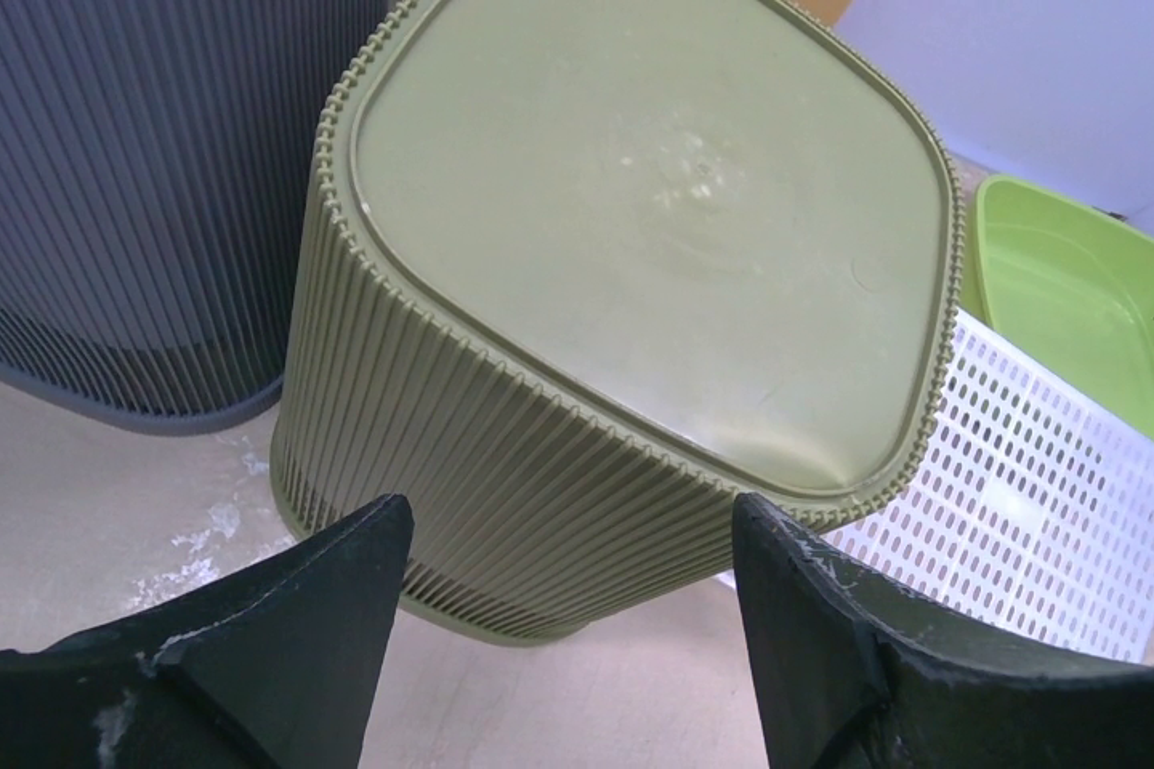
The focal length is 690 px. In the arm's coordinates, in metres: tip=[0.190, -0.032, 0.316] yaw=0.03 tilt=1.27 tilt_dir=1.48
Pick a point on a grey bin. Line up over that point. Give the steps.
Grey bin: pixel (121, 116)
Where the gripper would land: (558, 514)
Error right in the picture ≈ -0.126 m
Error up in the picture ≈ 0.120 m
Picture right, in the arm's axes = (cos(yaw), sin(yaw)) = (cos(0.03), sin(0.03)) = (1.000, 0.030)
Picture up, in the arm's axes = (-sin(yaw), cos(yaw)) = (-0.030, 1.000)
Move = error right × picture right + error up × picture up = -0.126 × (1.000, 0.030) + 0.120 × (-0.030, 1.000) = (-0.130, 0.116) m
New position = tip + move = (0.190, -0.032) + (-0.130, 0.116) = (0.060, 0.084) m
Distance to move = √((-0.130)² + 0.116²) = 0.174 m
Already lined up (within 0.02 m)? 0.174 ≥ 0.02, so no
